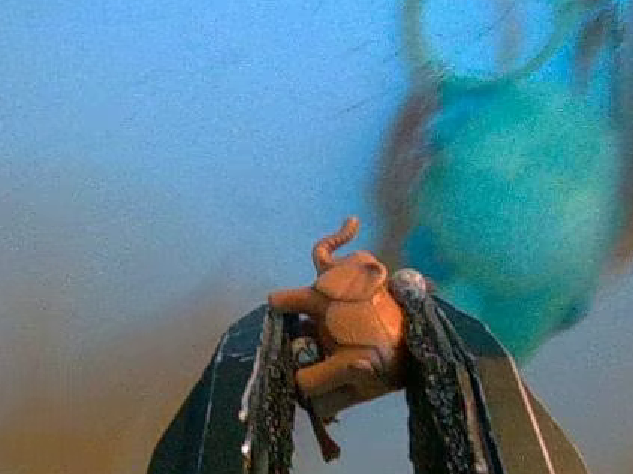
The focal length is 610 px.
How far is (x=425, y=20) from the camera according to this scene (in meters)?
0.173

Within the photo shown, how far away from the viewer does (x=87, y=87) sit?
0.157 metres

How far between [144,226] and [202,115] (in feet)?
0.121

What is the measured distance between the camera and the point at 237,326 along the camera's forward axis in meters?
0.098

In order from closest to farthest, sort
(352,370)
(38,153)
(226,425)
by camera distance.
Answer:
(226,425) → (352,370) → (38,153)

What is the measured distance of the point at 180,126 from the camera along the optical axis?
0.168m

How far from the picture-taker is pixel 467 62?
18.0cm

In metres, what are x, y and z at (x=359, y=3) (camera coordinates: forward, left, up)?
(0.167, -0.011, 0.063)

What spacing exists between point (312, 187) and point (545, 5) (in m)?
0.084

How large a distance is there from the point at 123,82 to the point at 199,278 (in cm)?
6.2

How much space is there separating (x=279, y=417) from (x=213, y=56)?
108 mm

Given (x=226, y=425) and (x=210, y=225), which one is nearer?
(x=226, y=425)

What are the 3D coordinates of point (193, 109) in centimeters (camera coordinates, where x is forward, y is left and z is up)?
(16.7, 3.4, 3.5)

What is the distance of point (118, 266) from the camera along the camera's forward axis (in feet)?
0.589

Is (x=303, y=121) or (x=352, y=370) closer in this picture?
(x=352, y=370)

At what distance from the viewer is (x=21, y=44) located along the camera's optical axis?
0.149 metres

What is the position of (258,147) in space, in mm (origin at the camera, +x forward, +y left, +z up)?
(176, 17, 26)

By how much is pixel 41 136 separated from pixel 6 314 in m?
0.056

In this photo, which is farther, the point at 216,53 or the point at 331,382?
the point at 216,53

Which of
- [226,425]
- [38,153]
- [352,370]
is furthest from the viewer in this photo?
[38,153]

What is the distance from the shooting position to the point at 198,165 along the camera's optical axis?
17.4 cm

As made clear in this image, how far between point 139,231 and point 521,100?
11.3cm

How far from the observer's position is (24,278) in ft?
0.570
